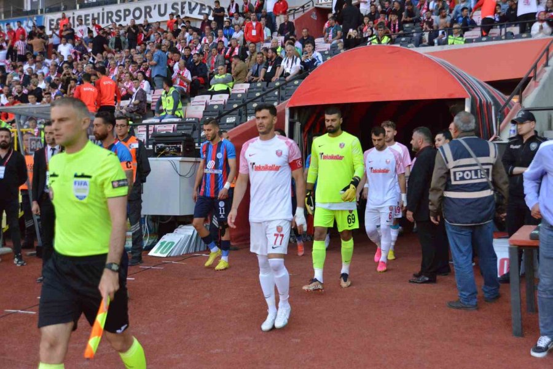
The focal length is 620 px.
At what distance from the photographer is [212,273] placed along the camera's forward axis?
326 inches

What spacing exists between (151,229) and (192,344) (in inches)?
231

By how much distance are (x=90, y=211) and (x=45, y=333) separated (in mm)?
715

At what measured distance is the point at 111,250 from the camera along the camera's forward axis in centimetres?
350

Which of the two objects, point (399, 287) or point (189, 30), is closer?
point (399, 287)

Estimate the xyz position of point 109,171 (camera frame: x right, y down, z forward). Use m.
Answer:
(-0.95, -0.07, 3.56)

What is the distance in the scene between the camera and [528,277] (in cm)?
591

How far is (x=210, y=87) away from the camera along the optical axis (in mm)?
17859

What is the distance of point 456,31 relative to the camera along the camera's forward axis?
52.6ft

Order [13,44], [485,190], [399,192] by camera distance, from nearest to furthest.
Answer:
[485,190] → [399,192] → [13,44]

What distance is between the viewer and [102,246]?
3637mm

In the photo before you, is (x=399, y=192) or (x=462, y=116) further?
(x=399, y=192)

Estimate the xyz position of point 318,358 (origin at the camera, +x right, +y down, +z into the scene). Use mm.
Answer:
(327, 1352, 4832)

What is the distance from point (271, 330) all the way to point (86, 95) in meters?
8.88

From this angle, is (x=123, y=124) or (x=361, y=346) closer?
(x=361, y=346)

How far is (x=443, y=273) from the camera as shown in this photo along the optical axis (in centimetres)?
785

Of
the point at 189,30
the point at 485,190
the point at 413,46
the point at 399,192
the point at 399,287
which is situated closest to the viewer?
the point at 485,190

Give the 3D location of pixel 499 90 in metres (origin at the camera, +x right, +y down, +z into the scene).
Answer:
(5.38, -2.26, 14.99)

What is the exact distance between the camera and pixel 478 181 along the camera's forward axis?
5969 millimetres

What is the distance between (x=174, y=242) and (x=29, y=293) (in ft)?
9.55

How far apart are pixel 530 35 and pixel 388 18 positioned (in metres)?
4.35

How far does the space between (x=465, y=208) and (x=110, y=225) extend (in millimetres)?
3608

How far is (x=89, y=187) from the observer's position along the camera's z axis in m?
3.55
